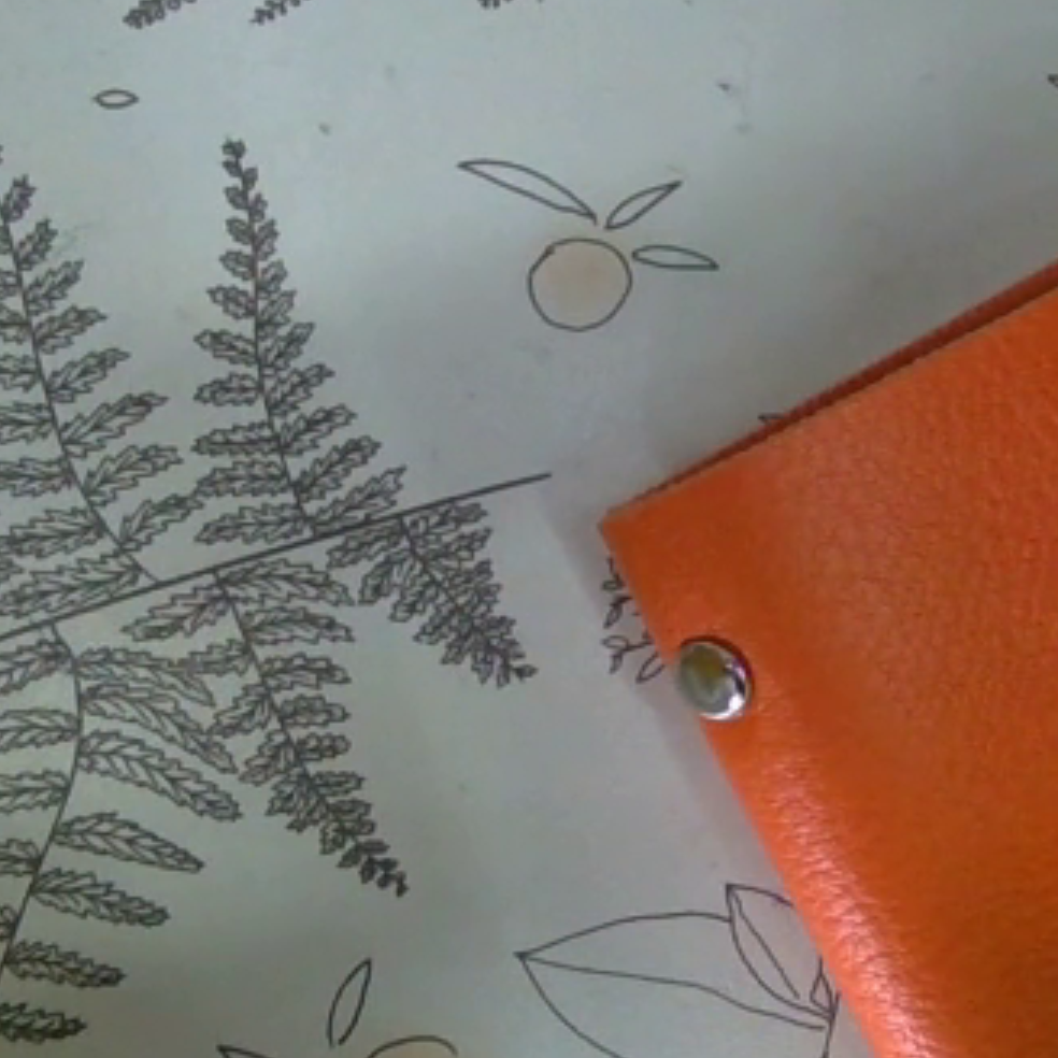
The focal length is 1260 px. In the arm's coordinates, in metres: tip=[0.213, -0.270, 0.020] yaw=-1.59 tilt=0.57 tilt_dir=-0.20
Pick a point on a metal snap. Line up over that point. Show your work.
Metal snap: at (717, 678)
Where the gripper would land: (524, 885)
Gap right in the image ≈ 0.014 m
Gap up in the image ≈ 0.017 m
Image right, in the arm's axes = (cos(yaw), sin(yaw)) = (cos(-1.59), sin(-1.59)) = (-0.019, -1.000)
Image up, in the arm's axes = (-sin(yaw), cos(yaw)) = (1.000, -0.019)
Move = gap right × image right + gap up × image up = 0.014 × (-0.019, -1.000) + 0.017 × (1.000, -0.019) = (0.017, -0.014) m
New position = tip + move = (0.213, -0.270) + (0.017, -0.014) = (0.230, -0.284) m
Length of the move = √(0.017² + (-0.014)²) = 0.022 m
Already lined up (within 0.02 m)? 0.022 ≥ 0.02, so no
